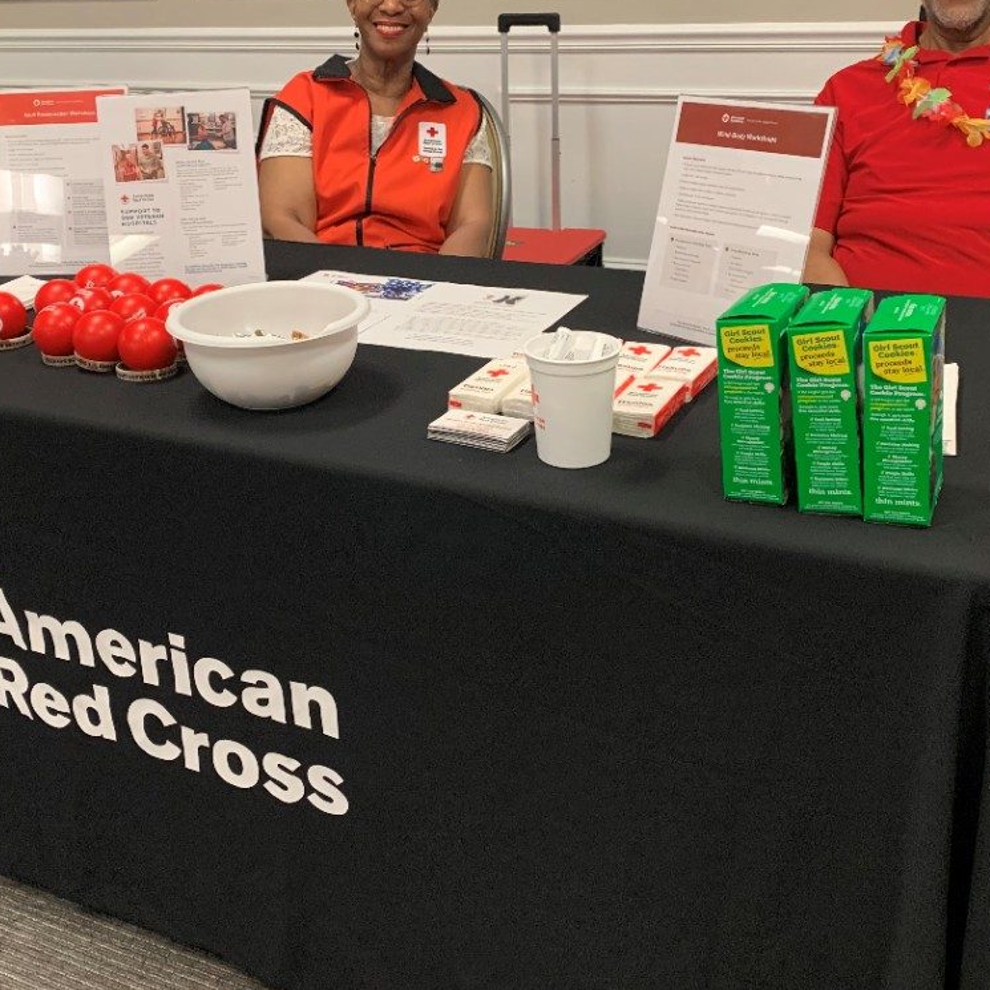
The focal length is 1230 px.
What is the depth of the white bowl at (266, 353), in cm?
121.0
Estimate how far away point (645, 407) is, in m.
1.12
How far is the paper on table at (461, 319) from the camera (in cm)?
148.6
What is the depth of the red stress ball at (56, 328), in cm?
135.8
